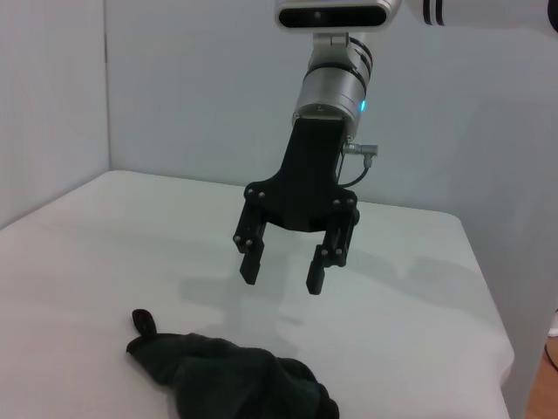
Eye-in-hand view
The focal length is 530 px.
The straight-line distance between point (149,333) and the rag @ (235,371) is 4.1 inches.
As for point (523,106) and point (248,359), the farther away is point (523,106).
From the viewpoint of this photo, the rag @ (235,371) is 16.5 inches away.
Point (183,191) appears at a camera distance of 33.9 inches.
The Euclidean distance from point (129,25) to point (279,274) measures 18.8 inches.
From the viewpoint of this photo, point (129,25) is 32.7 inches away.
